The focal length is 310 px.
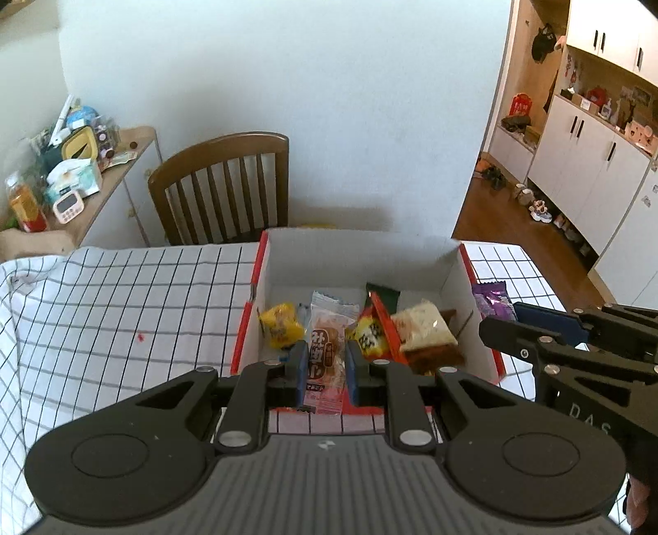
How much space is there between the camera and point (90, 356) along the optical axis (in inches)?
14.03

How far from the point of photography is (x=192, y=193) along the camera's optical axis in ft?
2.831

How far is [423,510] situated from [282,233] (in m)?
0.380

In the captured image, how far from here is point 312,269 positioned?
0.444 metres

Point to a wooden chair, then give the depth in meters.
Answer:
(224, 187), 0.925 meters

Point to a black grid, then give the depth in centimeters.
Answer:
[123, 296], 43.7 centimeters

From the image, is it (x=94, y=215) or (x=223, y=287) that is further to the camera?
(x=94, y=215)

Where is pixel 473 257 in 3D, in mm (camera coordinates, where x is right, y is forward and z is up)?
(281, 536, 30)

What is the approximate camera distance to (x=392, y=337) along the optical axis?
33.1 centimetres

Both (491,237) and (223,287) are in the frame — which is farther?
(491,237)

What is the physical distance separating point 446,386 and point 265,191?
3.296 ft

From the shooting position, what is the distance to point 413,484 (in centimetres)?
4.5

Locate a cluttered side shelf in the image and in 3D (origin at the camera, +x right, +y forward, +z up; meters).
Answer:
[123, 169], at (-0.580, 0.709, 0.299)

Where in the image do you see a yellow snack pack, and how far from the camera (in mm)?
[281,324], 367 mm

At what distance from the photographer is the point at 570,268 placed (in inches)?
64.33

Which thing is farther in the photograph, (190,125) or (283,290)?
(190,125)

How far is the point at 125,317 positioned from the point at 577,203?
247.2cm

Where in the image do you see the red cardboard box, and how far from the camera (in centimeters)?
[243, 333], 29.5 centimeters

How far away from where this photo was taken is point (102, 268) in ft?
1.565

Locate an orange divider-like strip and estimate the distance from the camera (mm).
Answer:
(389,329), 339 mm

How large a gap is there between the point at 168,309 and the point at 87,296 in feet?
0.609

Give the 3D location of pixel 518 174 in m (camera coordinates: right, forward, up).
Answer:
(1.681, 2.188, 0.857)

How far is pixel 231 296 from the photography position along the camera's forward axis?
0.453 m
